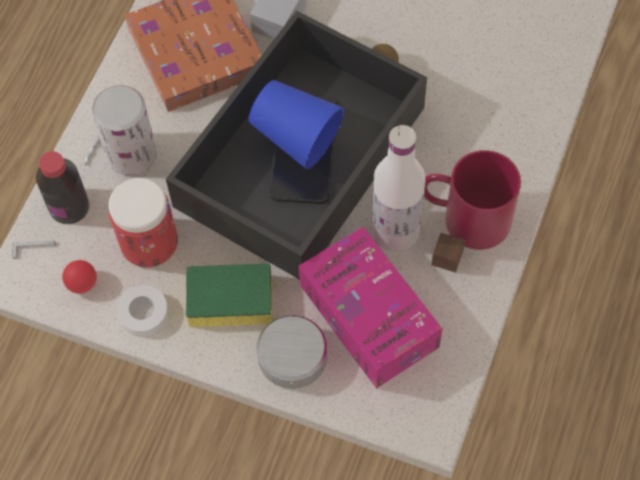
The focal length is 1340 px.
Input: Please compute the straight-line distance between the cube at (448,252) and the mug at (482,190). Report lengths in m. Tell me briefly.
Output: About 0.11m, straight-line.
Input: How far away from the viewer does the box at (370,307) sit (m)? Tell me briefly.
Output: Looks like 1.59m.
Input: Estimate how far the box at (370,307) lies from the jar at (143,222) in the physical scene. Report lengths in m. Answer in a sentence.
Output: That's roughly 0.29m.
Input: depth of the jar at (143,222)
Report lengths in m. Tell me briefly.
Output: About 1.59m from the camera.
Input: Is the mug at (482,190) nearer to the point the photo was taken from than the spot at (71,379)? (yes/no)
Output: yes
